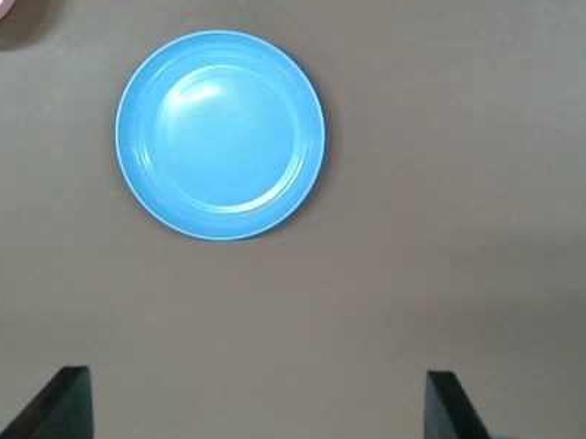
How wide is the blue plate located at (x=220, y=132) from the gripper's point of view? Measure in cm.
Around 20.1 cm across.

